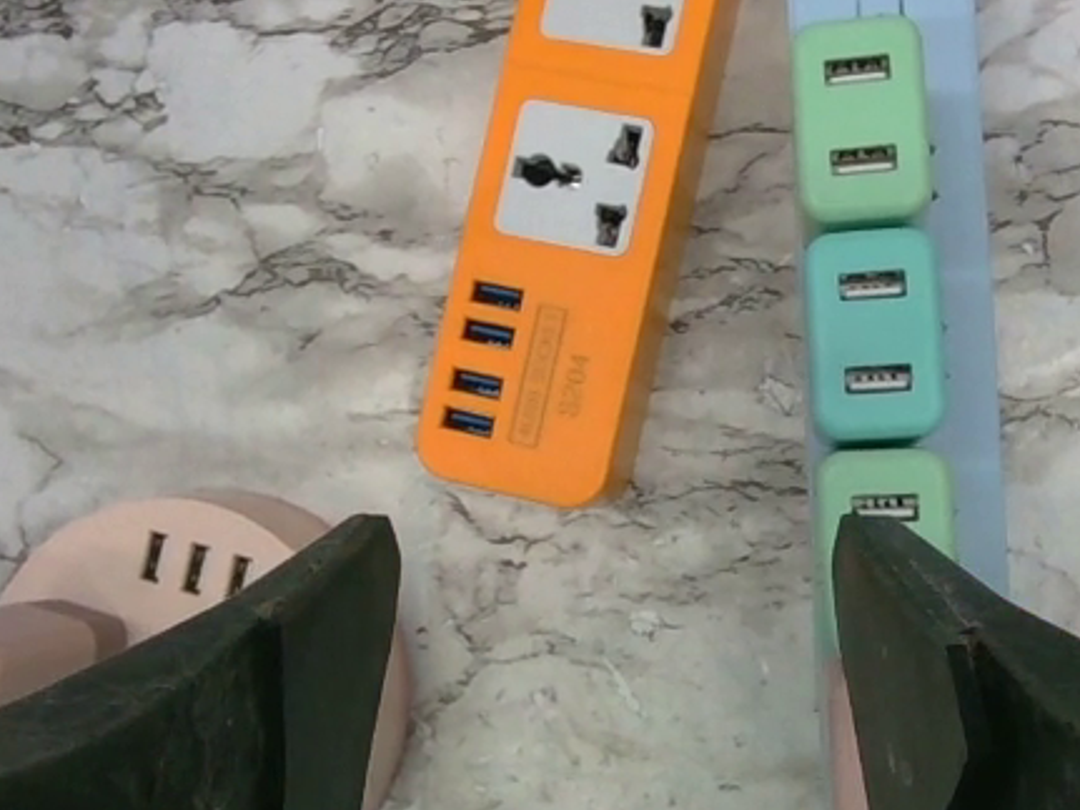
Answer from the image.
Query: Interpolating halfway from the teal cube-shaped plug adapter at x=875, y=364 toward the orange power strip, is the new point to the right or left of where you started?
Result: left
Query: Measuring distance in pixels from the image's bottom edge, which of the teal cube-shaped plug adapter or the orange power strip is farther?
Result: the orange power strip
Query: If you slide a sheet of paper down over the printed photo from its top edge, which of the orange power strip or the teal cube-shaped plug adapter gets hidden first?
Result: the orange power strip
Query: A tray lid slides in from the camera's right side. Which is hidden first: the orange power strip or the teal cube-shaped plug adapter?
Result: the teal cube-shaped plug adapter
